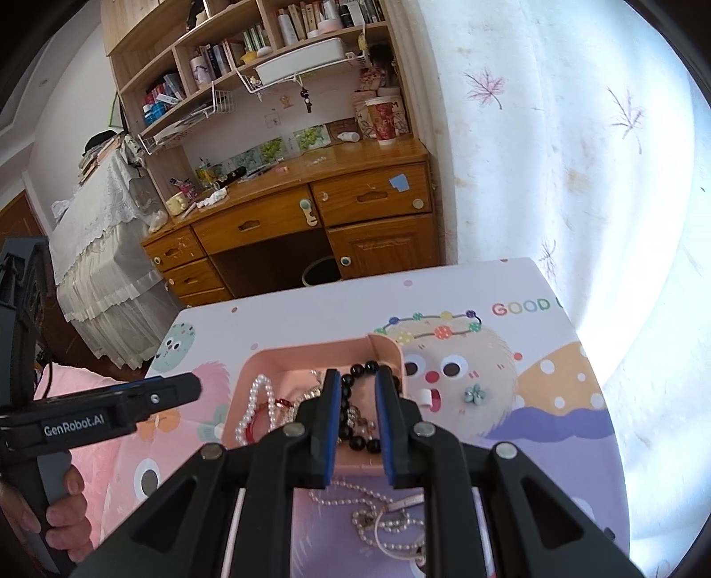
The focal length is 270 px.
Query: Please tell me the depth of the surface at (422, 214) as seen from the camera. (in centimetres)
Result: 76 centimetres or so.
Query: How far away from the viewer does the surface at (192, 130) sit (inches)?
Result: Looks like 32 inches.
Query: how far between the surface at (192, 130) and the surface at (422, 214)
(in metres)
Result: roughly 1.02 metres
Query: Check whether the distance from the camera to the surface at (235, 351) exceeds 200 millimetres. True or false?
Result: true
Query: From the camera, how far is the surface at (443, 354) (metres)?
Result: It's about 0.28 metres away.
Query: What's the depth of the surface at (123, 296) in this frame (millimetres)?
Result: It's about 991 millimetres away.
